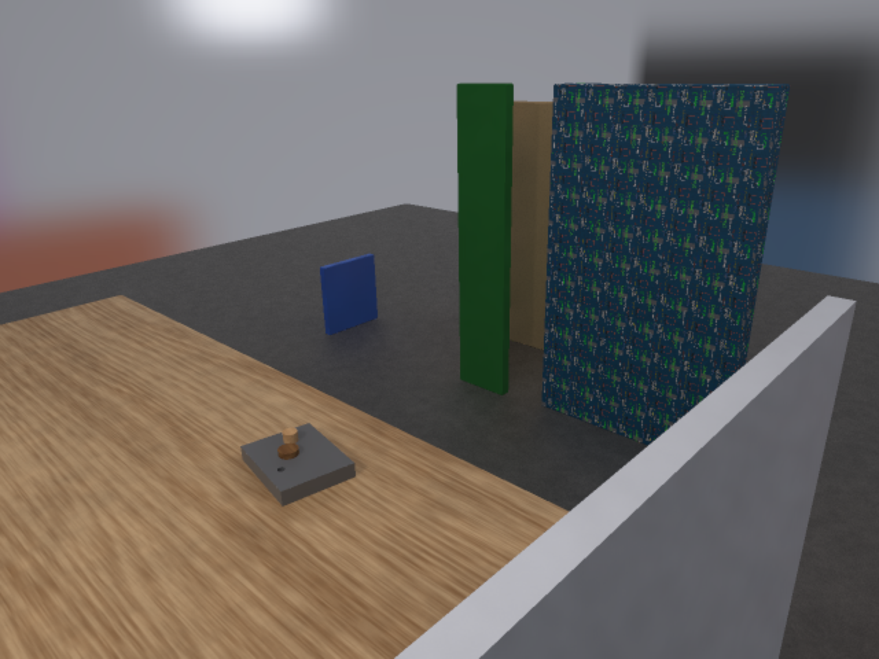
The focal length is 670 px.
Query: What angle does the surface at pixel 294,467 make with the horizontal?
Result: 0 degrees.
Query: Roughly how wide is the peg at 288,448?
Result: 2.6 cm.
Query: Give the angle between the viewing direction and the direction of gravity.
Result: 68 degrees.
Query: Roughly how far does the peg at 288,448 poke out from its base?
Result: 0.8 cm.
